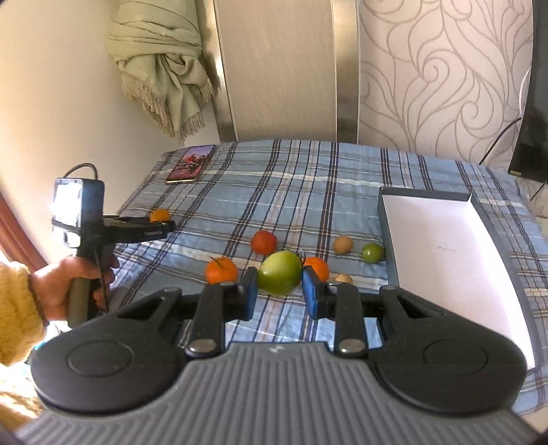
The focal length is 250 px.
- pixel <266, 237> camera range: 329 millimeters.
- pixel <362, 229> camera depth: 358 millimeters.
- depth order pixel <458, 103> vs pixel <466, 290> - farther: Pixel <458, 103>.
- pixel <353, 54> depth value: 470 millimeters.
